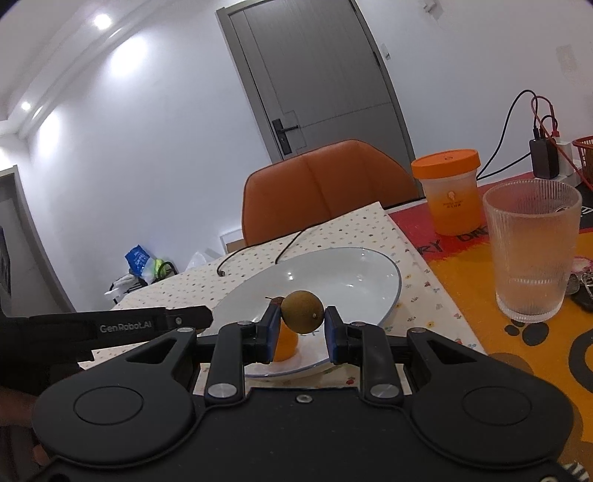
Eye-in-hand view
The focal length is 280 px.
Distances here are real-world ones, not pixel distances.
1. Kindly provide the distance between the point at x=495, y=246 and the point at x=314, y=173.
~62.5 cm
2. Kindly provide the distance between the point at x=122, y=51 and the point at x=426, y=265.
~240.9 cm
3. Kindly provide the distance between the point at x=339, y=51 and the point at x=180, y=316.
~181.6 cm
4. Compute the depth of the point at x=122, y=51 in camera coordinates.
~137.5 cm
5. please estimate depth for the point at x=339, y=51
~142.1 cm
